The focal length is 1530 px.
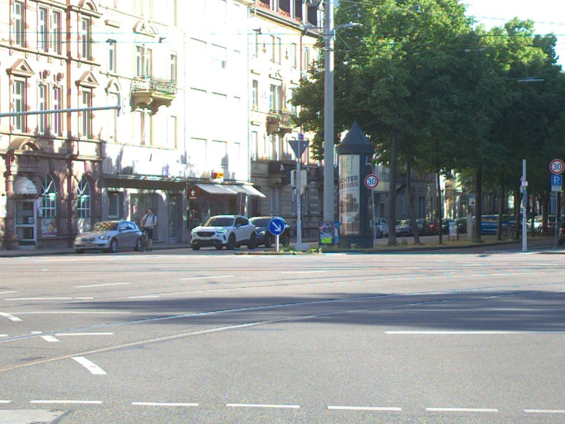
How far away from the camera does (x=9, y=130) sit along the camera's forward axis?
67.2m

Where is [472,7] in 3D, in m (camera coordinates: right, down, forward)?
(8.64, -9.27, 69.41)

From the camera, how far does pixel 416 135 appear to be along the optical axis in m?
73.6

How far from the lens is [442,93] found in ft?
226

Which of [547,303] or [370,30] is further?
[370,30]

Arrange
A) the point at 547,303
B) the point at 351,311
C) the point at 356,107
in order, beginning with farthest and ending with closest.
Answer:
1. the point at 356,107
2. the point at 547,303
3. the point at 351,311

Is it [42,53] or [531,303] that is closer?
[531,303]

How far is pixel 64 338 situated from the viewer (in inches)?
632

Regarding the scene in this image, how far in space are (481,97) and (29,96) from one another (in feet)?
66.9

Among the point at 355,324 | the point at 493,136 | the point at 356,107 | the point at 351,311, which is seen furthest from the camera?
the point at 493,136

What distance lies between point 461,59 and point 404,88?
291 cm

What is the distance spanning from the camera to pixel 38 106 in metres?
70.0

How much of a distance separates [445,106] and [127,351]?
178 ft

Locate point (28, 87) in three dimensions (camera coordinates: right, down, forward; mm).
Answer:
(-11391, -5567, 68951)

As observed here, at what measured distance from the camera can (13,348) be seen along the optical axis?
49.2ft

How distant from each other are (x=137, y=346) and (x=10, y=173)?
53181 millimetres

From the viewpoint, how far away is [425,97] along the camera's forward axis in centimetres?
7040

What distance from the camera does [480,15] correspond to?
70.7m

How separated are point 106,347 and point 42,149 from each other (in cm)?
5472

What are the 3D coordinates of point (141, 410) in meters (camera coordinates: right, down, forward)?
(-0.98, 1.37, 10.61)

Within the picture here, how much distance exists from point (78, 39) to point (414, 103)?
16810 millimetres

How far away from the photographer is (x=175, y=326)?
57.1ft
